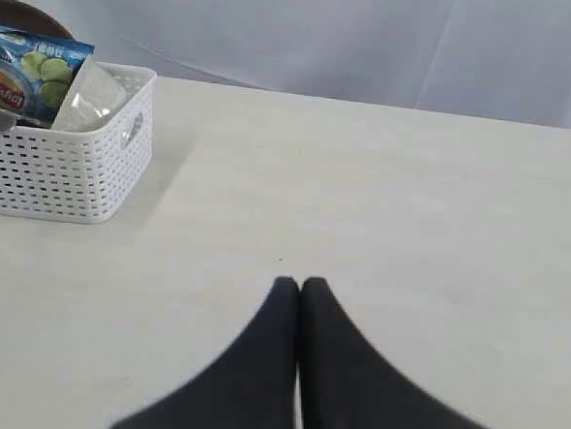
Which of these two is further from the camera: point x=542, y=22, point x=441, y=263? point x=542, y=22
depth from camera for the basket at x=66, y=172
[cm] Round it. about 38 cm
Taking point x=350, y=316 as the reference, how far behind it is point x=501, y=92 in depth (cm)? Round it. about 43 cm
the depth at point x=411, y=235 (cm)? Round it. about 44 cm
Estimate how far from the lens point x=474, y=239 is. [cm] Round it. about 45 cm
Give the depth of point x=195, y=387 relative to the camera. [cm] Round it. about 7 cm
